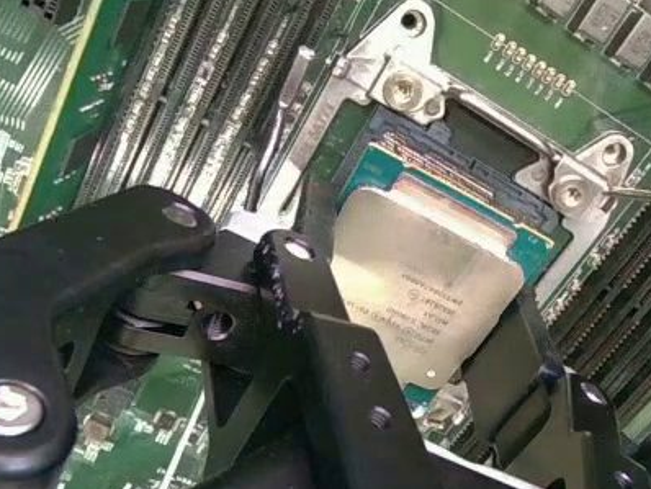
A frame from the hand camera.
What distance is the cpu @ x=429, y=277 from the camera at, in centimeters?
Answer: 13.6
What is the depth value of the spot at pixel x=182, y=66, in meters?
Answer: 0.148
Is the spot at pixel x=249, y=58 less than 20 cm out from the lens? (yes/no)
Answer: Yes
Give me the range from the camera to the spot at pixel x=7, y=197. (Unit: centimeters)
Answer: 16.4
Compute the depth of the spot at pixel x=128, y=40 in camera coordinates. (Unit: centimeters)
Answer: 13.9
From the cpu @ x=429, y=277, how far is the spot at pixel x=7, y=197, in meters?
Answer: 0.105
